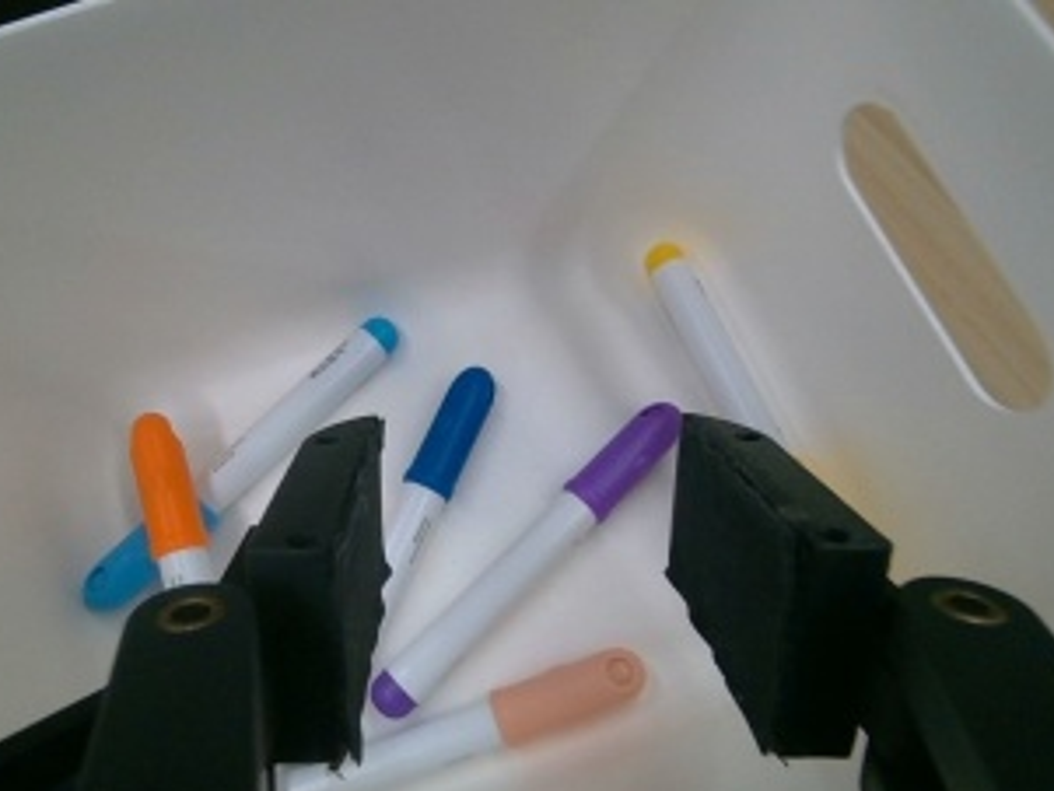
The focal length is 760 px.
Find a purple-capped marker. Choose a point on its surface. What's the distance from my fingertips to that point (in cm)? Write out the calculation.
Where the fingertips would meet: at (524, 478), depth ≈ 11.2 cm
Purple-capped marker: at (530, 554), depth ≈ 24.8 cm
Ahead = object depth - fingertip depth = 24.8 - 11.2 = 13.6 cm
Right of the fingertips ≈ 1.3 cm
Down from the fingertips ≈ 3.5 cm
Straight-line distance = √(ahead² + right² + down²) = √(13.6² + 1.3² + 3.5²) = 14.1 cm
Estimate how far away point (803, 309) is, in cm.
23.3
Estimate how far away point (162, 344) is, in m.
0.253
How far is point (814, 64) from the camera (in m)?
0.191
